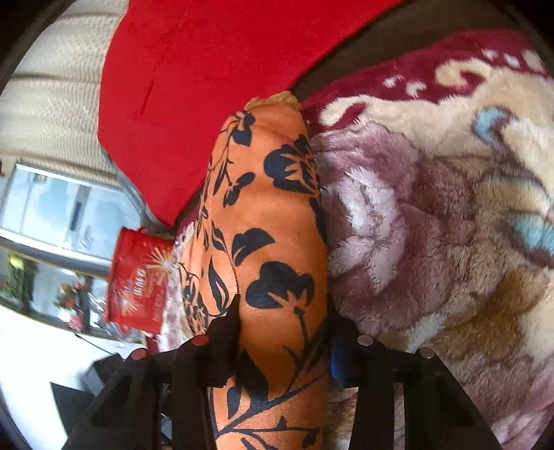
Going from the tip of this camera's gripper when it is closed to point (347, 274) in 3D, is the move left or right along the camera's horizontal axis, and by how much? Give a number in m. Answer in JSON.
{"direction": "right", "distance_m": 0.035}

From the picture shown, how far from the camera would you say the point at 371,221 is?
0.357ft

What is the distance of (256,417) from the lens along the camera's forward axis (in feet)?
0.233

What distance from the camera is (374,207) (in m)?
0.110

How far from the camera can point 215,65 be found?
227 millimetres

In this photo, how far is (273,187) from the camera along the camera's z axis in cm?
10.8

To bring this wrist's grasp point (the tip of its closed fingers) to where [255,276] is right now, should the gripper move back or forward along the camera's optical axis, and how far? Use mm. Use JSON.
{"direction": "back", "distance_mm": 31}

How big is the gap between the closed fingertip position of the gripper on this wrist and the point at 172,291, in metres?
0.469

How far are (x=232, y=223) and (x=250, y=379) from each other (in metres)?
0.082

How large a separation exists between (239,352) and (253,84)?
308mm

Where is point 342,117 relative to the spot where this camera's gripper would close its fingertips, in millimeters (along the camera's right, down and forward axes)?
(48, -137, 16)

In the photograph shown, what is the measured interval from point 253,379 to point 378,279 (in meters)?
0.077

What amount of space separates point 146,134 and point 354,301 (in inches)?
22.04

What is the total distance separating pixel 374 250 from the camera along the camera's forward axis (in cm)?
10.4

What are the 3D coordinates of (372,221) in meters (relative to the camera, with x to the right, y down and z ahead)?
(0.050, -0.012, 0.108)

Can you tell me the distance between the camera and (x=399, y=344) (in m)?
0.083

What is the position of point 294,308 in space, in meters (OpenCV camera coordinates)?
(0.006, 0.028, 0.088)

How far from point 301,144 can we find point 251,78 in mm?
203

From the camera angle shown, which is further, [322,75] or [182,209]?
[182,209]

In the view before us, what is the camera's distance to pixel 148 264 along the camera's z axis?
0.548 metres

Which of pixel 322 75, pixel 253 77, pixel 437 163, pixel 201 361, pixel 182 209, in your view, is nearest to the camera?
pixel 201 361

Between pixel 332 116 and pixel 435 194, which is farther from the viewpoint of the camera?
pixel 332 116

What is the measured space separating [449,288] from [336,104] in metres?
0.167

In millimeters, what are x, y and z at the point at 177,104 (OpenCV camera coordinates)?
(-195, -261, 306)

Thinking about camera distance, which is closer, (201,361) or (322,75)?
(201,361)

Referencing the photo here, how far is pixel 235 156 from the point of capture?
0.129 meters

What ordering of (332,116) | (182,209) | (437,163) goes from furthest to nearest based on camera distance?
(182,209), (332,116), (437,163)
